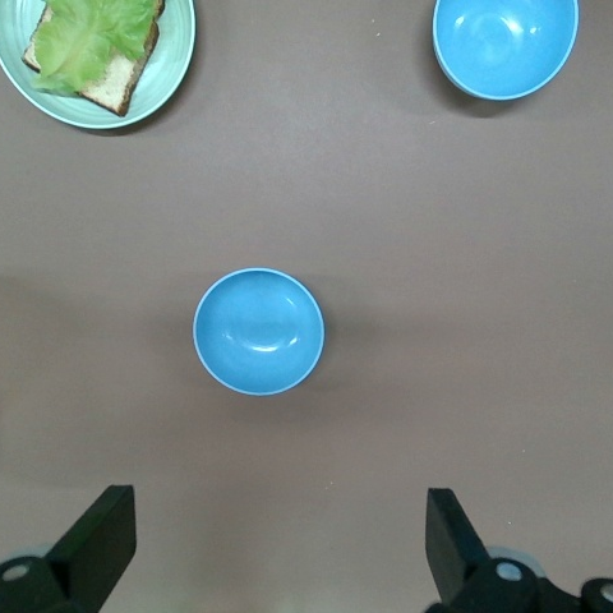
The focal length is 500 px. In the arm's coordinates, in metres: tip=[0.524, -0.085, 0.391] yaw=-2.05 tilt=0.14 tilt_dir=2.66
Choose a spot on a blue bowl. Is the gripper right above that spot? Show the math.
Blue bowl: pixel (257, 319)
Spot straight below the gripper: (303, 292)
Offset right in the image ≈ -0.052 m
Offset up in the image ≈ -0.035 m
Image right, in the arm's axes = (cos(yaw), sin(yaw)) = (cos(-2.05), sin(-2.05)) = (-0.461, -0.887)
Image up, in the arm's axes = (-sin(yaw), cos(yaw)) = (0.887, -0.461)
Move = offset right × image right + offset up × image up = -0.052 × (-0.461, -0.887) + (-0.035) × (0.887, -0.461) = (-0.007, 0.062) m
New position = tip + move = (0.524, -0.085) + (-0.007, 0.062) = (0.517, -0.023) m
Distance to move = √((-0.007)² + 0.062²) = 0.062 m
Lined up (within 0.02 m)? 0.062 ≥ 0.02, so no
